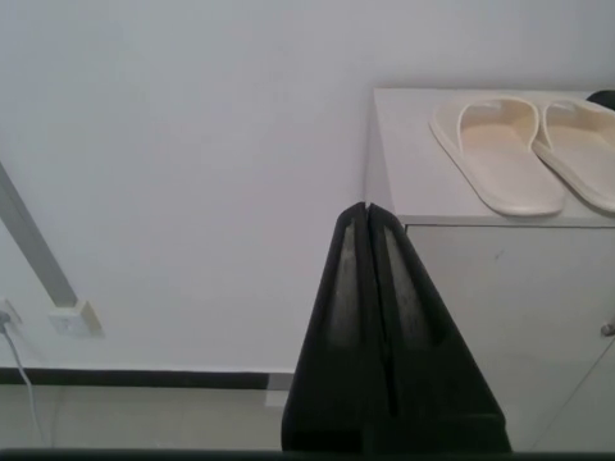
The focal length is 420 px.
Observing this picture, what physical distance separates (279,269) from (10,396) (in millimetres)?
721

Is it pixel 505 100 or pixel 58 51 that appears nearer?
pixel 505 100

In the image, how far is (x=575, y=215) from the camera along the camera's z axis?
0.31m

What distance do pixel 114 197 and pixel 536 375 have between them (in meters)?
0.62

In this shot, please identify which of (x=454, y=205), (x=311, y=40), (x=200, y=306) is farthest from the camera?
(x=200, y=306)

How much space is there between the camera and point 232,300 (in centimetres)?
78.0

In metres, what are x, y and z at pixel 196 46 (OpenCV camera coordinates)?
(-0.132, -0.220, 0.509)

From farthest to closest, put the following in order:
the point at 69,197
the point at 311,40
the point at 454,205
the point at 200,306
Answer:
1. the point at 200,306
2. the point at 69,197
3. the point at 311,40
4. the point at 454,205

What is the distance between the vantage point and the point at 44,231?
2.269 ft

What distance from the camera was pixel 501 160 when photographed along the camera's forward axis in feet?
1.13

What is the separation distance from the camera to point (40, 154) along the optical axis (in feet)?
1.98

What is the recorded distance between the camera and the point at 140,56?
20.41 inches

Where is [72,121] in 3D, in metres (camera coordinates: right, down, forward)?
(-0.311, -0.145, 0.571)

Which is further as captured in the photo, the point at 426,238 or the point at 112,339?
the point at 112,339

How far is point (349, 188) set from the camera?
616mm

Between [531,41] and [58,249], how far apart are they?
0.77 metres

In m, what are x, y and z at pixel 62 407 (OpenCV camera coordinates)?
(-0.537, 0.390, 0.936)

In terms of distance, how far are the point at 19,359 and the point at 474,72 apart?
40.75 inches

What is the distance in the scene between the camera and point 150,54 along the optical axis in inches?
20.32

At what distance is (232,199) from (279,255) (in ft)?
0.43

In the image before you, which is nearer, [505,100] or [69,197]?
[505,100]

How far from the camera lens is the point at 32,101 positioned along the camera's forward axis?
558 mm

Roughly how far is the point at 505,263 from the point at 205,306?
1.934 feet
